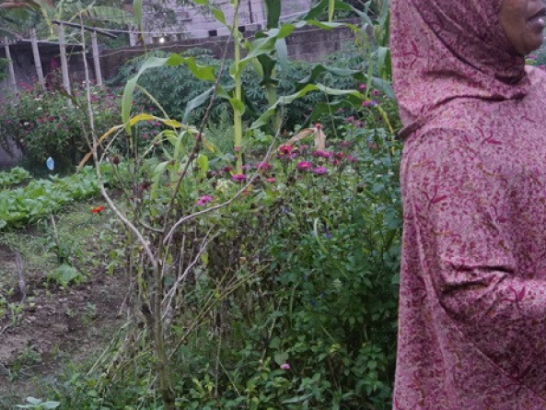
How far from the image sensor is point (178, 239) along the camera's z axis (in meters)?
4.31

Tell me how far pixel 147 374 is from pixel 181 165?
968 mm

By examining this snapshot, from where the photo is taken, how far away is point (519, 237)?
160cm

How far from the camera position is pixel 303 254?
12.9 ft

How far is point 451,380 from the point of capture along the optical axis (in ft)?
5.33

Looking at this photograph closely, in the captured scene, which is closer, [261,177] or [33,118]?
[261,177]

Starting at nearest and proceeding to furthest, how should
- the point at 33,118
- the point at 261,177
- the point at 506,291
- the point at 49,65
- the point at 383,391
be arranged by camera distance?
the point at 506,291 → the point at 383,391 → the point at 261,177 → the point at 33,118 → the point at 49,65

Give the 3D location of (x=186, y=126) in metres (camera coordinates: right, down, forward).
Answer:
(-0.42, -0.38, 4.70)

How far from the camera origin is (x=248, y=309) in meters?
4.25

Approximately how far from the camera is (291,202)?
411cm

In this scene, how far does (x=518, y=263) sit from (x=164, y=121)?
342cm

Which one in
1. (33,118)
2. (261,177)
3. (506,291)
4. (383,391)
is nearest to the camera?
(506,291)

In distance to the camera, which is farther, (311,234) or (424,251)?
(311,234)

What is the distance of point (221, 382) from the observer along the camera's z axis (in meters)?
4.09

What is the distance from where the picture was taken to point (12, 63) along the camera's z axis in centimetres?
1699

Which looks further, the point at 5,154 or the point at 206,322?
the point at 5,154

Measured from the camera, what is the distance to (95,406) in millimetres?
4150

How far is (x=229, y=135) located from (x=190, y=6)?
14.8m

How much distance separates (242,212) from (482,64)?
8.53 feet

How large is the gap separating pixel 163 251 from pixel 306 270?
57 cm

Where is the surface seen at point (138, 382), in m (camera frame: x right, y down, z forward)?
(-0.59, 0.79, 4.26)

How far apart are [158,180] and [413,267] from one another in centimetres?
315

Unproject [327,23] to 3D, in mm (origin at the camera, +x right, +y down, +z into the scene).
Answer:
(274, -931, 5028)
